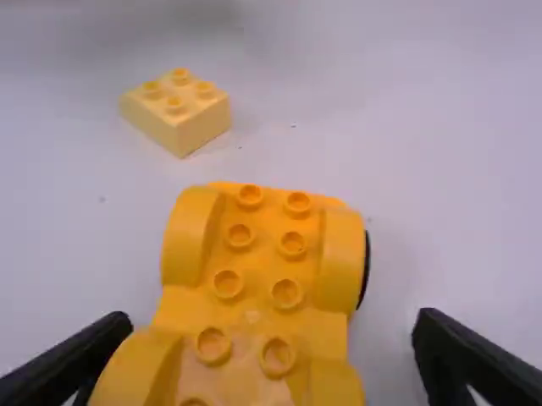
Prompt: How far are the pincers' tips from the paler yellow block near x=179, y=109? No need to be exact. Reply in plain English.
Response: I'd put it at 10 cm.

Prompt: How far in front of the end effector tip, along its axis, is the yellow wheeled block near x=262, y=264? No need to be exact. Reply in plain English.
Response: Roughly 1 cm ahead of the tips.

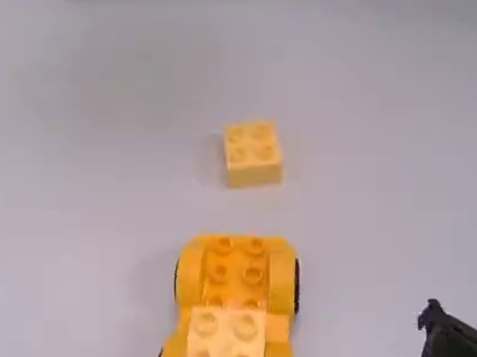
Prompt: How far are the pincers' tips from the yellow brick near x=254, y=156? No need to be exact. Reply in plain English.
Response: I'd put it at 18 cm.

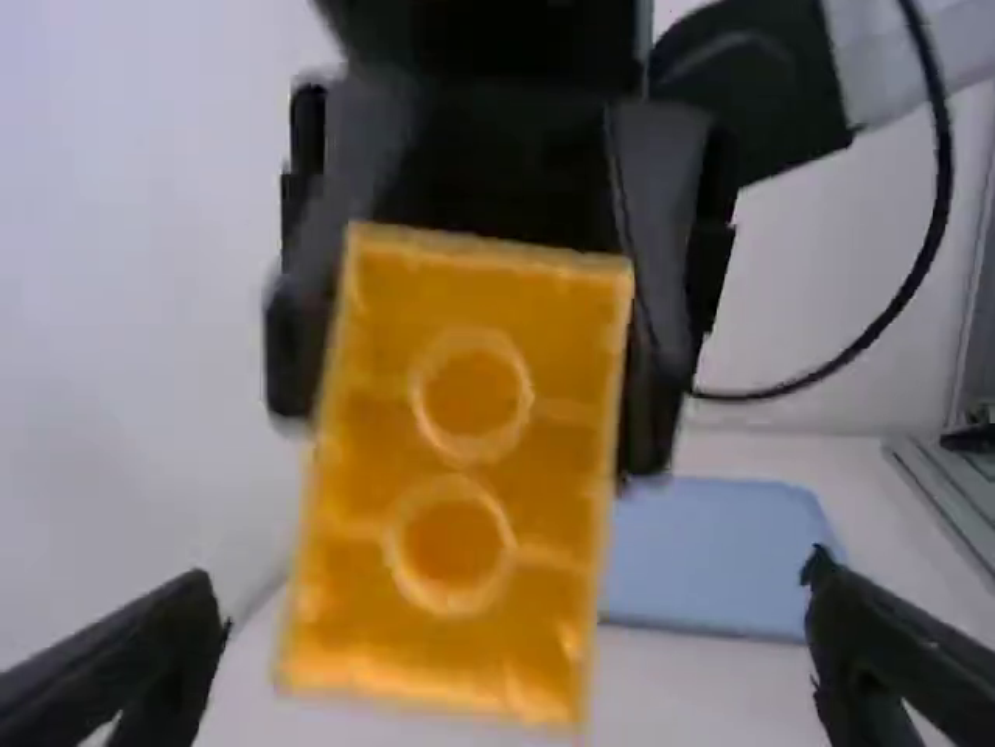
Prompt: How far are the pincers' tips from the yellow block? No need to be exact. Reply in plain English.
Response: I'd put it at 4 cm.

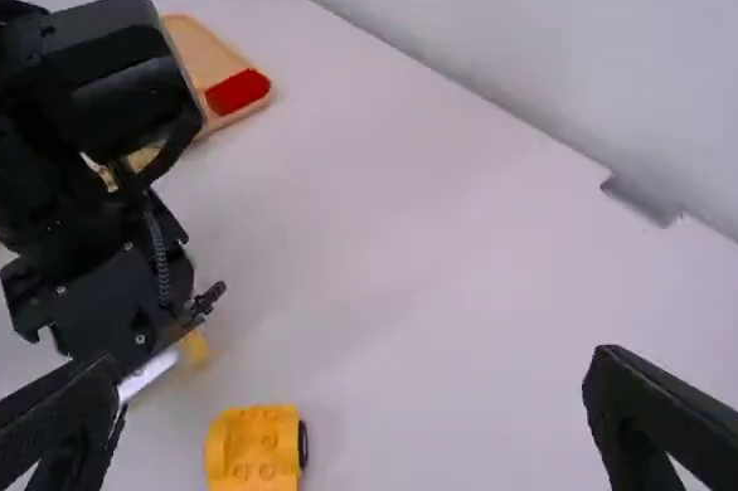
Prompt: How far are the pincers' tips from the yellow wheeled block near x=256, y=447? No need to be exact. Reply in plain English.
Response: I'd put it at 24 cm.

